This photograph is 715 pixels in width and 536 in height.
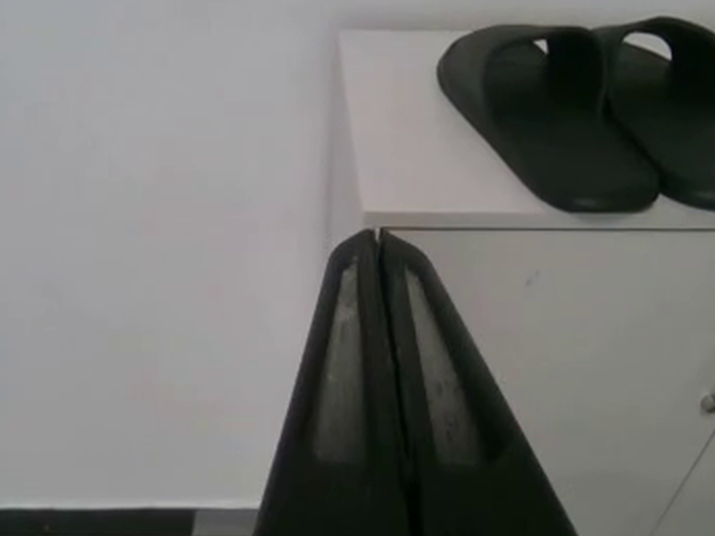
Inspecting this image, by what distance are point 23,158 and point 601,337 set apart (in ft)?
1.604

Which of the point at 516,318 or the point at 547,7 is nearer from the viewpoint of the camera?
the point at 516,318

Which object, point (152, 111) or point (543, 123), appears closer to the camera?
point (543, 123)

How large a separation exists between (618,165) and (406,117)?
0.118 metres

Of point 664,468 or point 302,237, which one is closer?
point 664,468

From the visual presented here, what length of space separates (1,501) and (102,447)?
187 mm

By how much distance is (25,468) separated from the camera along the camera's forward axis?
0.821 m

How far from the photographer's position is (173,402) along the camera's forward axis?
77.0cm

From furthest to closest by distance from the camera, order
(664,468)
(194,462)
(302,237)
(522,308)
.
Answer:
(194,462) > (302,237) > (664,468) > (522,308)

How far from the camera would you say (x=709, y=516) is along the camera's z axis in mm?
524

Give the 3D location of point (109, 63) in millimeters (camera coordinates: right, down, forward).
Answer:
(-202, -166, 539)

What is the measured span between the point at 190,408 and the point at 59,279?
0.220 m

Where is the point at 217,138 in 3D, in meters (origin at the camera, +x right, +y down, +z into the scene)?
(-0.123, -0.112, 0.584)

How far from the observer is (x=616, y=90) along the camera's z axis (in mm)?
409

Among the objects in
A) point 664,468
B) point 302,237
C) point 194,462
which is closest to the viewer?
point 664,468

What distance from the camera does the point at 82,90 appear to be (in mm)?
549

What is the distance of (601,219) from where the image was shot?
332 mm

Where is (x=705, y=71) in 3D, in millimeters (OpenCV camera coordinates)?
(205, -116, 413)

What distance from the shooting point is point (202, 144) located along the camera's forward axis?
58.6 centimetres

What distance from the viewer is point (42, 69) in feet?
1.757

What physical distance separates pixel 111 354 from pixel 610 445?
20.08 inches

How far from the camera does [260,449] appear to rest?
2.689ft

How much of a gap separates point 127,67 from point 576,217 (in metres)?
0.387
